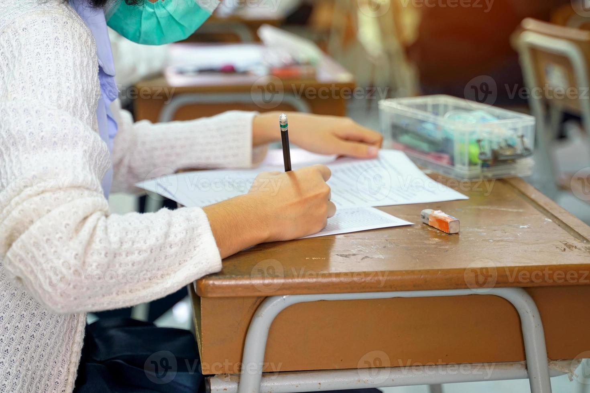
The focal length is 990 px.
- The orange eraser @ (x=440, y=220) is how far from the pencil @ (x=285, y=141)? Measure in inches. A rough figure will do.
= 6
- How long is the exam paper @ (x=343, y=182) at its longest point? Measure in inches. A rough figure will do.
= 13
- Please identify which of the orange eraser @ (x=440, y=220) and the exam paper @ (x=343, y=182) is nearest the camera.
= orange eraser
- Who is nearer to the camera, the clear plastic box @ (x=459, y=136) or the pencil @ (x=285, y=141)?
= pencil
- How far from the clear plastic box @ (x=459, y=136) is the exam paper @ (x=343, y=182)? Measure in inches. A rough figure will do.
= 5
